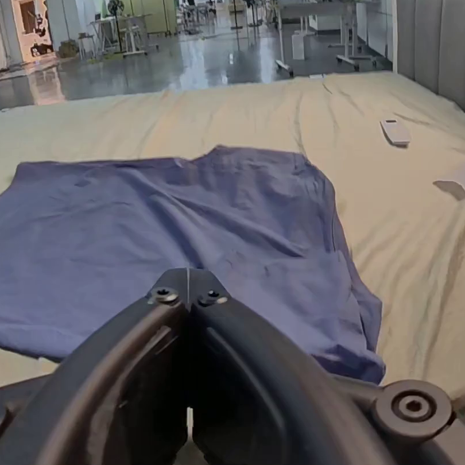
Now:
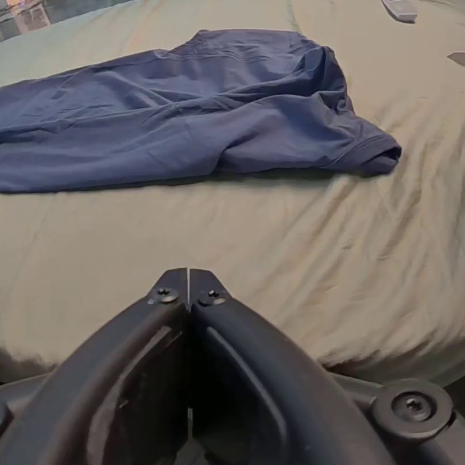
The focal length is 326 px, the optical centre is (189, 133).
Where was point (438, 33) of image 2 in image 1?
[427, 157]
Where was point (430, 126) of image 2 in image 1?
[407, 249]
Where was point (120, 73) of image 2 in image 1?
[142, 173]
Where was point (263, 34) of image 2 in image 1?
[272, 154]
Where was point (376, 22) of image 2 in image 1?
[373, 146]
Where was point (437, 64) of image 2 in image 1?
[422, 188]
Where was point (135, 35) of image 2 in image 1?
[154, 134]
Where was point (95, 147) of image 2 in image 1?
[119, 243]
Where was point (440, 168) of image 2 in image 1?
[410, 287]
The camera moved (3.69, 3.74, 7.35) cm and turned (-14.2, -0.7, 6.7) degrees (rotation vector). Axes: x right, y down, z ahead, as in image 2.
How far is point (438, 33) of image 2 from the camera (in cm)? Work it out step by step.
Same point in image 1: (427, 157)
Lens distortion: too large to triangulate
Depth by eye ≈ 45.1 cm
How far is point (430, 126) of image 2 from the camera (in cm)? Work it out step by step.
Same point in image 1: (407, 249)
Lens distortion: too large to triangulate
Depth by eye ≈ 30.0 cm
